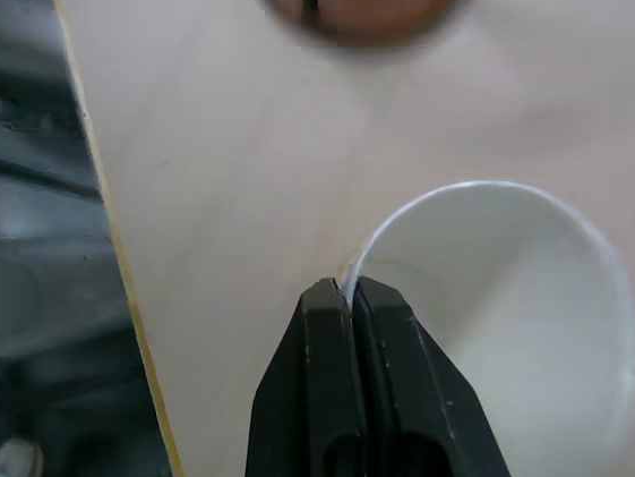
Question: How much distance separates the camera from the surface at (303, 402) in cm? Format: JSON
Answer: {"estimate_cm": 6.2}

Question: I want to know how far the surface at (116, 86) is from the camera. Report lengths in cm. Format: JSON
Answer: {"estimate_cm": 20.2}

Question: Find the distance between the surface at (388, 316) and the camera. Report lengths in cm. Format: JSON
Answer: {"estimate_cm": 7.4}

